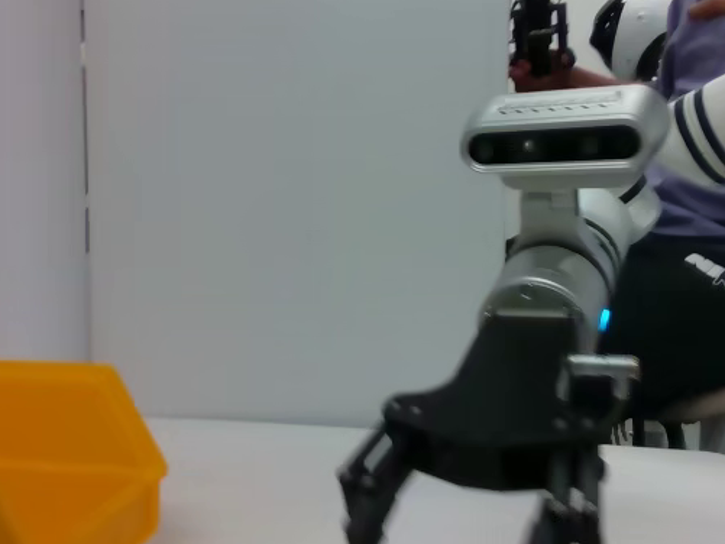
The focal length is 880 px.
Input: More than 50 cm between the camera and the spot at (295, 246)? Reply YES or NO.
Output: YES
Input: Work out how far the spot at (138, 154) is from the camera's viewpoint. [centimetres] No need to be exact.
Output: 84 cm
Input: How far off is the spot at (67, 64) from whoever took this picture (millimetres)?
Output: 812 mm
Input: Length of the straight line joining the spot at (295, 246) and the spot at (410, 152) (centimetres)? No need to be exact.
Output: 14 cm
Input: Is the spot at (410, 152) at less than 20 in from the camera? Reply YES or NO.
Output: NO
